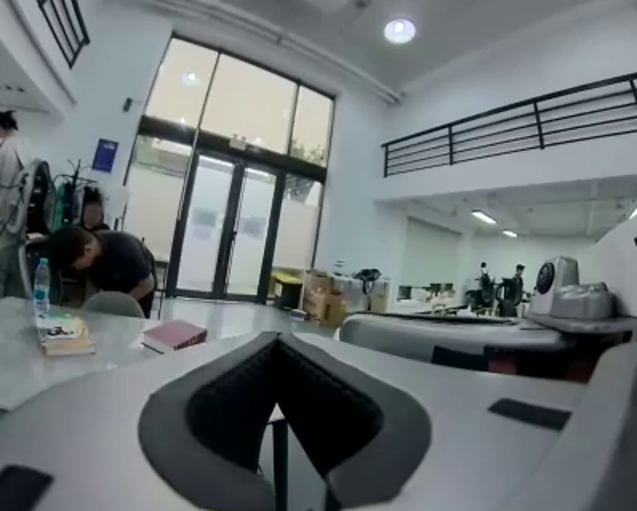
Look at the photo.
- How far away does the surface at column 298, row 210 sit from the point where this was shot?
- About 450 centimeters
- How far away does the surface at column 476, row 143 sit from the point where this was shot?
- About 360 centimeters
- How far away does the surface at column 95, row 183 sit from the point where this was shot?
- About 222 centimeters
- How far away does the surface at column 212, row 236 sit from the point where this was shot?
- About 375 centimeters
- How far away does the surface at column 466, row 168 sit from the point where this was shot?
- About 374 centimeters
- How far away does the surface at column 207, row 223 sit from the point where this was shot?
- About 367 centimeters
